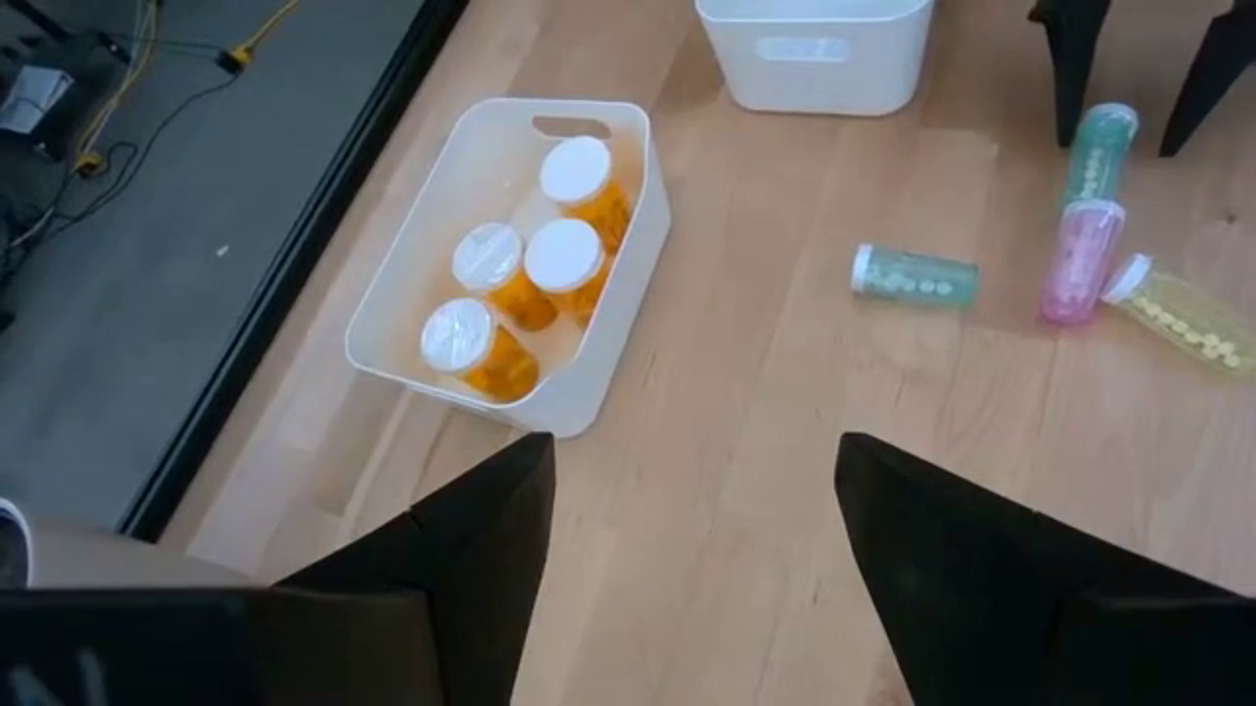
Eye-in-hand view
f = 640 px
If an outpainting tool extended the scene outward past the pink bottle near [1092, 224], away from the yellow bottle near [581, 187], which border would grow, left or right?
right
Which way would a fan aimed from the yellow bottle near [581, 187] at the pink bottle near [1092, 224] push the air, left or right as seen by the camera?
right
